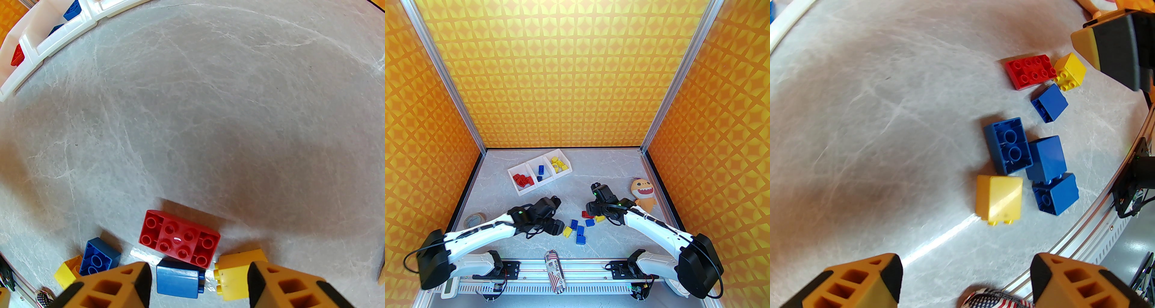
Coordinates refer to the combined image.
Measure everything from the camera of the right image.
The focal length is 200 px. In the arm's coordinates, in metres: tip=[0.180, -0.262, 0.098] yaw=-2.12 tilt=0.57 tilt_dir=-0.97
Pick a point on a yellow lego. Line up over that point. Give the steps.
Yellow lego: pixel (999, 200)
Where the gripper would land: (926, 214)
Offset right in the picture ≈ 0.056 m
Offset up in the picture ≈ 0.017 m
Picture right, in the arm's axes = (cos(yaw), sin(yaw)) = (cos(-2.12), sin(-2.12)) = (-0.522, -0.853)
Picture up, in the arm's axes = (-sin(yaw), cos(yaw)) = (0.853, -0.522)
Move = offset right * picture right + offset up * picture up = 0.056 * (-0.522, -0.853) + 0.017 * (0.853, -0.522) = (-0.015, -0.057) m
New position = tip + move = (0.180, -0.262) + (-0.015, -0.057) = (0.165, -0.319) m
Length of the move = sqrt((-0.015)^2 + (-0.057)^2) = 0.059 m
Lined up already (within 0.02 m)? 0.059 >= 0.02, so no
